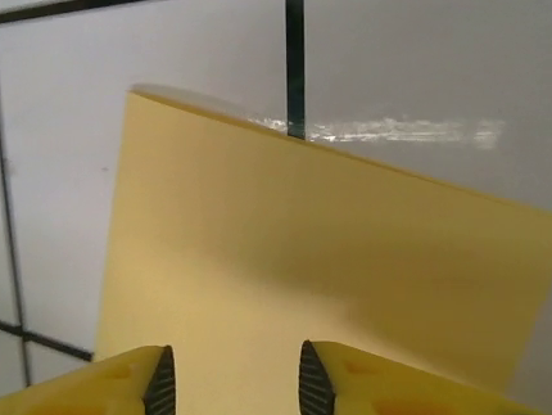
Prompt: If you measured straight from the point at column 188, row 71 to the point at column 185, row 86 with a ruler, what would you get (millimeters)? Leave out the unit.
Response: 4

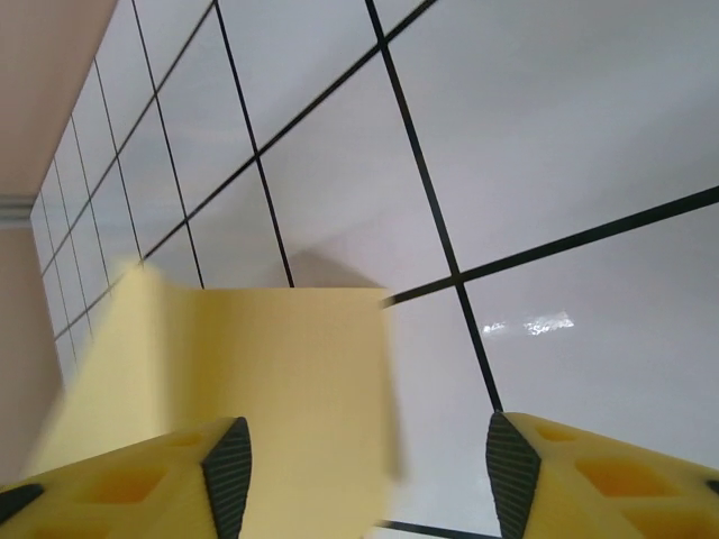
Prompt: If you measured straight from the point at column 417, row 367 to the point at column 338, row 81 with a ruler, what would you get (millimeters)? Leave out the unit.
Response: 131

